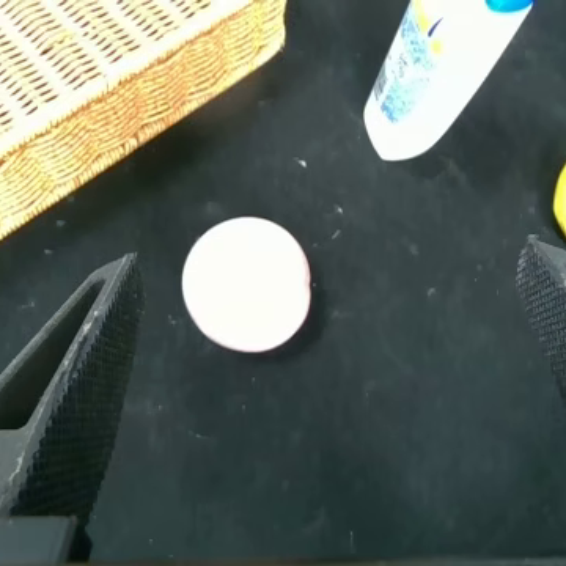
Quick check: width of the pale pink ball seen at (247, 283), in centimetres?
6.4cm
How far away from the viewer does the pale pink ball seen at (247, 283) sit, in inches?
9.9in
